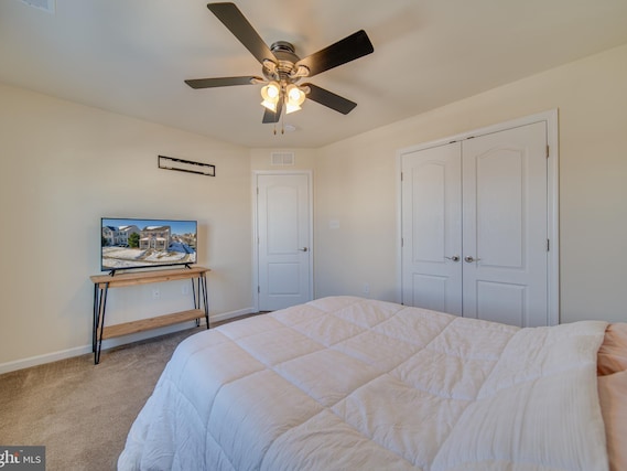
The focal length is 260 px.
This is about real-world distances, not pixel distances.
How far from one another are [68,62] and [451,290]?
389 cm

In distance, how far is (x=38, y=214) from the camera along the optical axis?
2.57 meters

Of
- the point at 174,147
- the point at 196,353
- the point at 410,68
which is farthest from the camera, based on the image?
the point at 174,147

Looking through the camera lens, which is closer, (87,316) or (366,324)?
(366,324)

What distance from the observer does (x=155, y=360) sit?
2.64 m

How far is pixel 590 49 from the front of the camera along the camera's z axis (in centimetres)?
184

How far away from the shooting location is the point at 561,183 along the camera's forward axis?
2065 mm

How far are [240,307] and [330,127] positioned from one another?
2830 millimetres

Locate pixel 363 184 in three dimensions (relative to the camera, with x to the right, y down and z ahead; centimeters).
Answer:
(68, -68, 354)

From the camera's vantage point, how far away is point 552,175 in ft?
6.89

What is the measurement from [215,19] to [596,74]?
2723 mm

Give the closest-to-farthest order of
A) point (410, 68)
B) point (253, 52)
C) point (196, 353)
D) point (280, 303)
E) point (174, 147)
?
point (196, 353) → point (253, 52) → point (410, 68) → point (174, 147) → point (280, 303)

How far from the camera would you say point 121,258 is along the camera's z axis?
283 cm

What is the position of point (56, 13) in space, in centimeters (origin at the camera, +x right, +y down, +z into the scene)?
(-153, -133, 163)

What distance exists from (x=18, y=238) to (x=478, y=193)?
432 cm

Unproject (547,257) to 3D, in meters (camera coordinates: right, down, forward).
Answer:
(1.96, 0.19, 2.14)

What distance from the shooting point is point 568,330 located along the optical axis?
3.76ft

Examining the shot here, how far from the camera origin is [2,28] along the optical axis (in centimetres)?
175

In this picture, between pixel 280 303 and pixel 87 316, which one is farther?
pixel 280 303

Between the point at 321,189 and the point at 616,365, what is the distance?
3.51 meters

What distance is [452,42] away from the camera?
1779 millimetres

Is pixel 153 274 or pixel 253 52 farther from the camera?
pixel 153 274

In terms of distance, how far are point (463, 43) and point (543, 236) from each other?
1.65 metres
